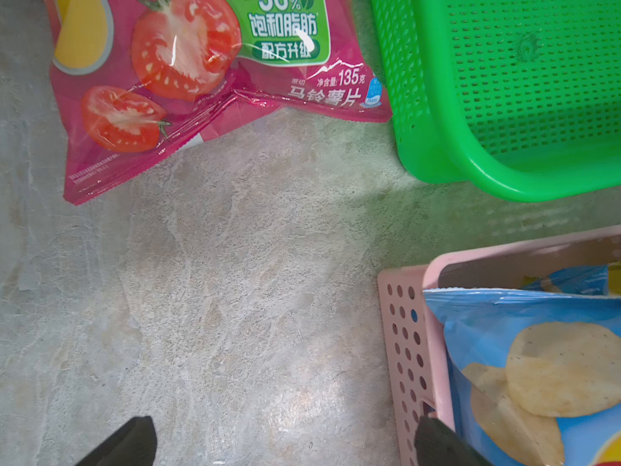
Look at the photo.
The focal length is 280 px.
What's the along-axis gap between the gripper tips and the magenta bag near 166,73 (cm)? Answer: About 10.1 cm
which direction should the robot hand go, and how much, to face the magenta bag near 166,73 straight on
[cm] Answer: Left 5.9 cm / up 10.4 cm
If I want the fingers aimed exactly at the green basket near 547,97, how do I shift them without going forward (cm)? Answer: Right 25.7 cm / up 9.9 cm
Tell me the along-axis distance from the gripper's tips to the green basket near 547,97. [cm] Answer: About 25.8 cm
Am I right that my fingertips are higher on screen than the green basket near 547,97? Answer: No
